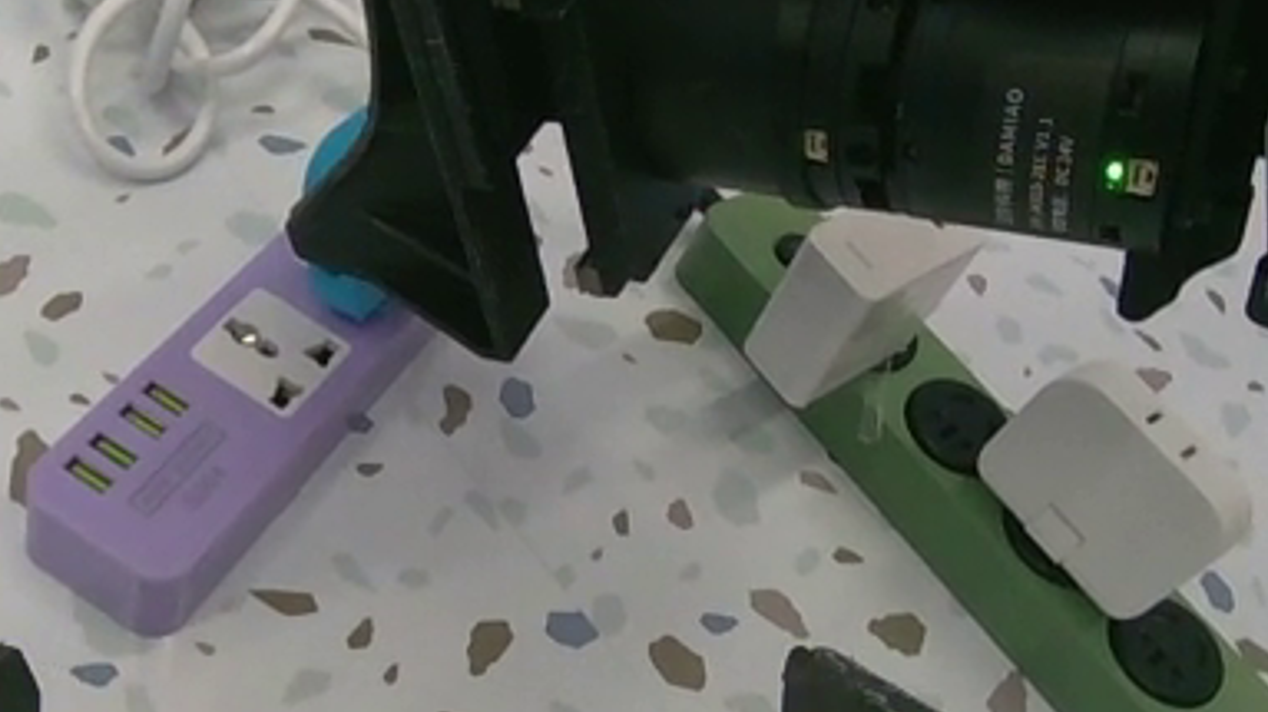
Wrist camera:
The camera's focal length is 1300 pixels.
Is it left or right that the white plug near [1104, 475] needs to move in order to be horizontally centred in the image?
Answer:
left
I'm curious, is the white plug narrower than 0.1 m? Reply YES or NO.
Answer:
YES
